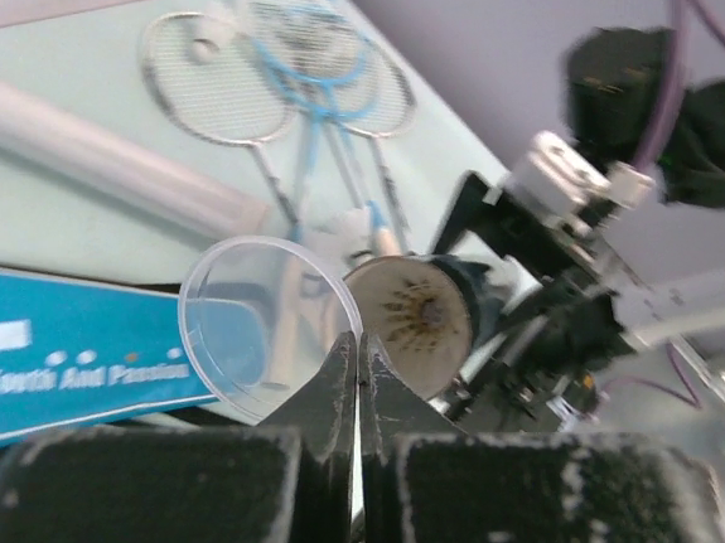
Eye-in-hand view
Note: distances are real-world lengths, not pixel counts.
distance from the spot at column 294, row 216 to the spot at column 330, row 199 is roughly 6.7 cm
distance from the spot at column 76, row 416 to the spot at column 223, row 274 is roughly 35.4 cm
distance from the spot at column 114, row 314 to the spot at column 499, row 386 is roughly 47.5 cm
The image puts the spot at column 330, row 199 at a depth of 68.3 cm.
